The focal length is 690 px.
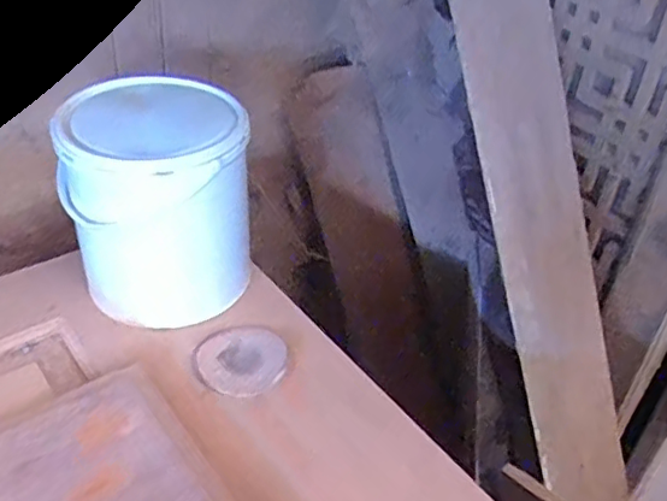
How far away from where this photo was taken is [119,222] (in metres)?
0.629

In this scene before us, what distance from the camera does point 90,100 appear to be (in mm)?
672

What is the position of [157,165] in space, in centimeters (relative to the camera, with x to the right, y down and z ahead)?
(-15.2, -7.3, 59.8)

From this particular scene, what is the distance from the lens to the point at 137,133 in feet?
2.088

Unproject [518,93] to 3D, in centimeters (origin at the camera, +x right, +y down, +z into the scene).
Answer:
(20.6, -17.5, 77.3)

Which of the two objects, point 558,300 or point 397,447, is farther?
point 558,300

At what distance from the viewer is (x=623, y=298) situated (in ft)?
3.359

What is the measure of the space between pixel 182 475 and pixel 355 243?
665 mm

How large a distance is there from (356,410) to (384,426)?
0.031m

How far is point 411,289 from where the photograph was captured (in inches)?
43.69

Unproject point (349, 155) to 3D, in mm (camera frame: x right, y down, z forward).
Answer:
(25, -147, 1080)

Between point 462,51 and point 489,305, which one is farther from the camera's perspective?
point 489,305

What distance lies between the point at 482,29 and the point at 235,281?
1.226 ft

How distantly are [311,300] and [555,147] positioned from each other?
0.605 meters

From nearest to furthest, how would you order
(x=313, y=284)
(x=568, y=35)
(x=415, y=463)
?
(x=415, y=463) < (x=568, y=35) < (x=313, y=284)

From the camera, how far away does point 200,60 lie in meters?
0.956

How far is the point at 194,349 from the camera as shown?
0.685 meters

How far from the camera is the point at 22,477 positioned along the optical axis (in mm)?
532

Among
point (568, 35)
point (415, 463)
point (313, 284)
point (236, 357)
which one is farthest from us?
point (313, 284)

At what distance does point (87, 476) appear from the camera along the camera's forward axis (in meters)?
0.536

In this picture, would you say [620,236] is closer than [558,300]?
No

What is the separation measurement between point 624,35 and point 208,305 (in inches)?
23.94

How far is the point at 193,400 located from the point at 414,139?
1.541 ft
